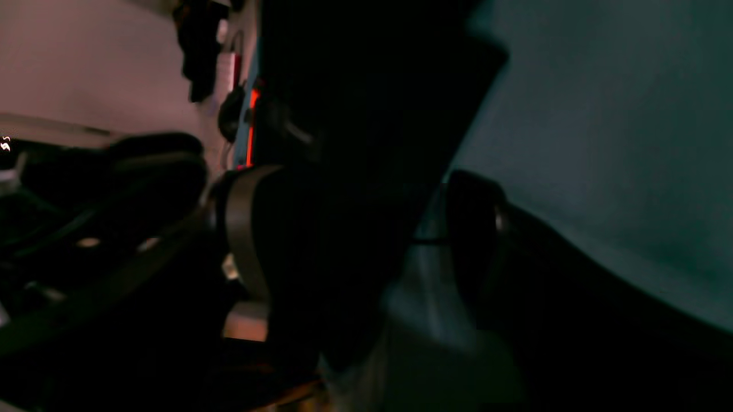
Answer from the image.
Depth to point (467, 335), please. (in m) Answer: Around 0.120 m.
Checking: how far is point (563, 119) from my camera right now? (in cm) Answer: Around 9.9 cm.
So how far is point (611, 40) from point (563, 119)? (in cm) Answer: Around 2.5 cm.
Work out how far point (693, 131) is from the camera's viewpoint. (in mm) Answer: Around 75 mm.
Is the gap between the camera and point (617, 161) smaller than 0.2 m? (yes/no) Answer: Yes.
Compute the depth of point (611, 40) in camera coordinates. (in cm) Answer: Around 9.2 cm.
